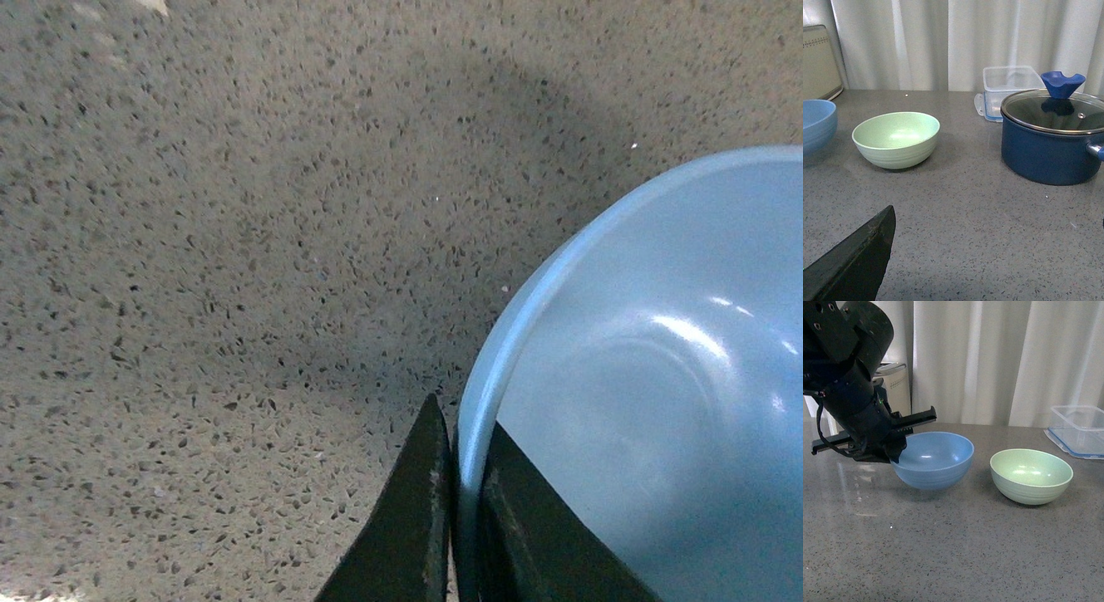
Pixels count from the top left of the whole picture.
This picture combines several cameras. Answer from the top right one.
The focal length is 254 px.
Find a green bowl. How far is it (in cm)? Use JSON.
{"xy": [896, 139], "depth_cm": 45.3}
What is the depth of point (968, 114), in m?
0.595
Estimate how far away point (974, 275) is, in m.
0.245
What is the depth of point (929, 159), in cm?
42.4
